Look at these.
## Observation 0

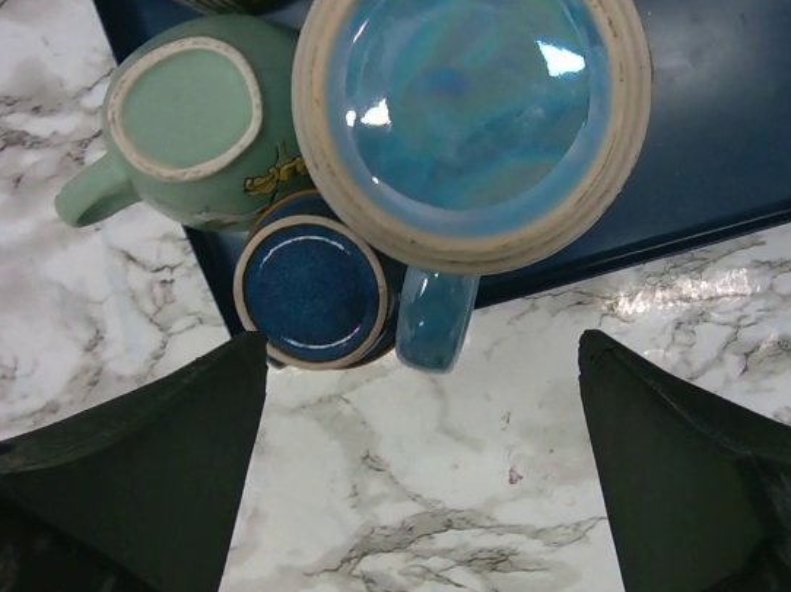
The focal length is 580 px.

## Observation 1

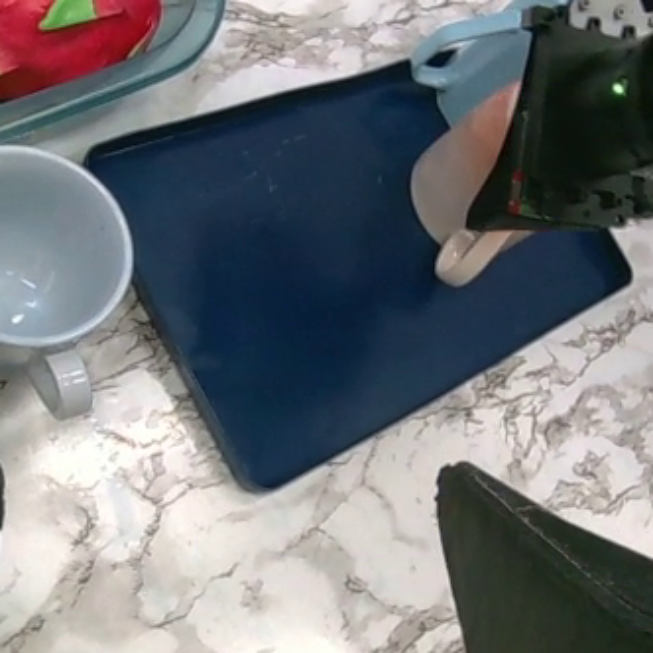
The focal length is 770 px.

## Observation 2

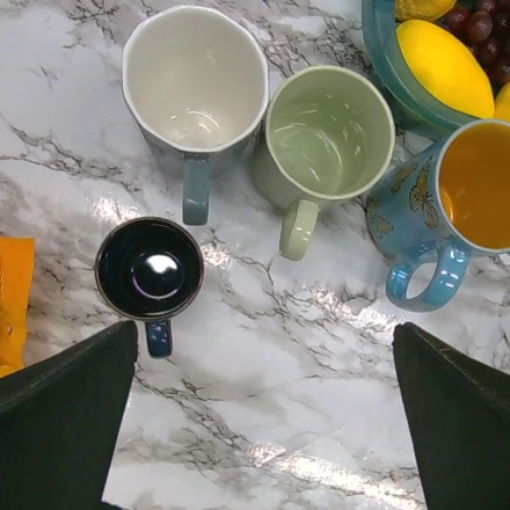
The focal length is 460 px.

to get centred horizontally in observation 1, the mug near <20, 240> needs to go right.
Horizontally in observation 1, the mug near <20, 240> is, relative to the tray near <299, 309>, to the left.
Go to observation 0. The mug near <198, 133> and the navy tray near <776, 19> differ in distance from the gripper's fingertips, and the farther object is the navy tray.
